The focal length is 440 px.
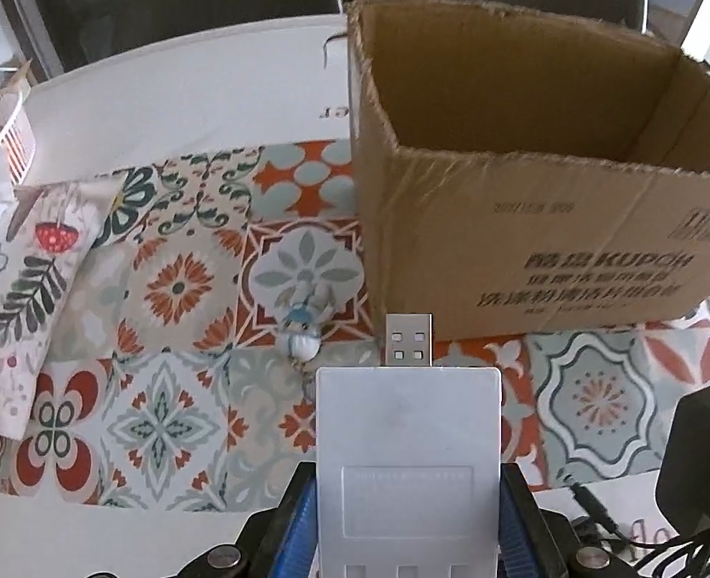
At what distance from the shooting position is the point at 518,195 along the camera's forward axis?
0.15 meters

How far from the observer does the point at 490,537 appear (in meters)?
0.10

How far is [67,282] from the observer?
0.928 feet

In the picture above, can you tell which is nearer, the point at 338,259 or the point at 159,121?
the point at 338,259

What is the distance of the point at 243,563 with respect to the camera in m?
0.07

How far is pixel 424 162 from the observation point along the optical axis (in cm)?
13.7

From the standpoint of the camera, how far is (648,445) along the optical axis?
0.22 meters

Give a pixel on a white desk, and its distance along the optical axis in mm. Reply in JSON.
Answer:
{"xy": [174, 90], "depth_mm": 445}

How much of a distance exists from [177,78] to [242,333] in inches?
14.51

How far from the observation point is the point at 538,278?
0.661ft

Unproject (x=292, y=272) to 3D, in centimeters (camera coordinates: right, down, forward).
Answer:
(-4.2, -1.2, 30.0)

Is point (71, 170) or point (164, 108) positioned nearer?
point (71, 170)

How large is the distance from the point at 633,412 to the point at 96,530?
35.6cm

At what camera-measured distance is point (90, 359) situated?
27.4 centimetres

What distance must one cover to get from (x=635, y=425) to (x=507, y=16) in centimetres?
26.8

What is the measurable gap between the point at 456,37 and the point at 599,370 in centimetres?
22.9

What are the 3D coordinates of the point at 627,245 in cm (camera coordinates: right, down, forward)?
(12.6, -2.5, 17.8)

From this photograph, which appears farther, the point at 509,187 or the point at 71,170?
the point at 71,170
